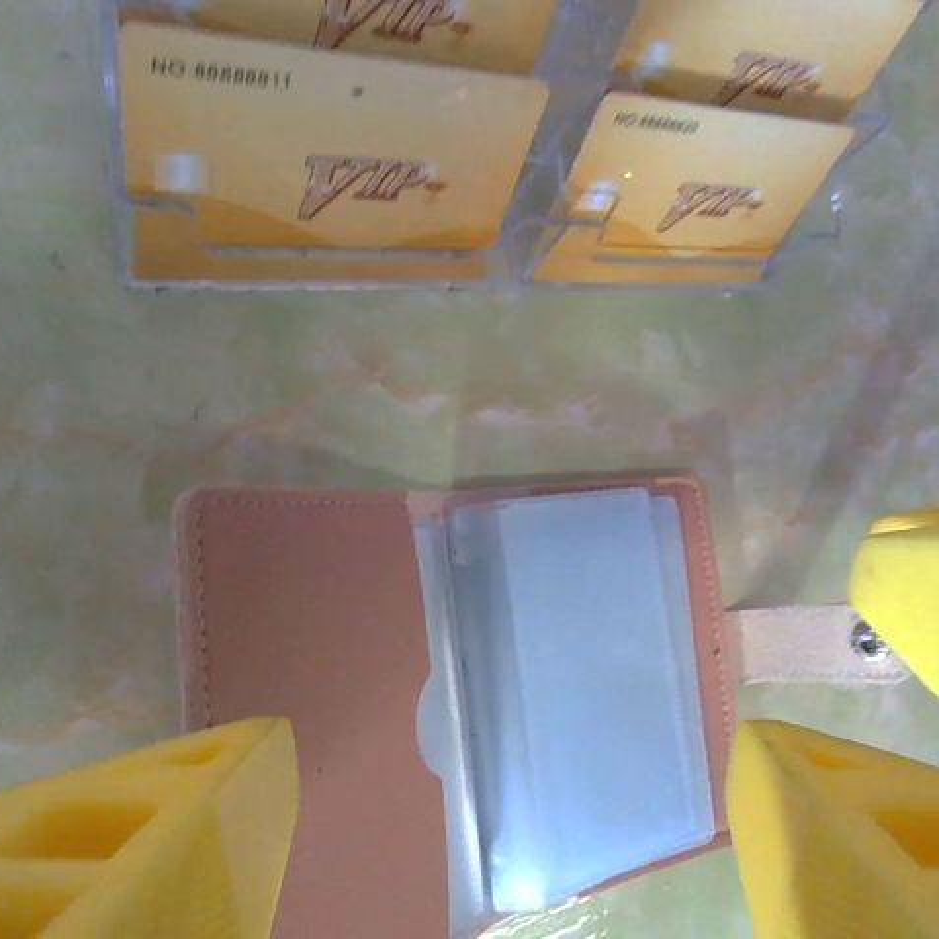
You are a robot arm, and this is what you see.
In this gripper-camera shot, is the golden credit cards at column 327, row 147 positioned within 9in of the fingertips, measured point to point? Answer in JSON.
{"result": true}
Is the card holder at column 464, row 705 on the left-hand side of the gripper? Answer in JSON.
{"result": true}
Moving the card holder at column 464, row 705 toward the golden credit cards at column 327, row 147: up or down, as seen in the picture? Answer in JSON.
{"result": "up"}
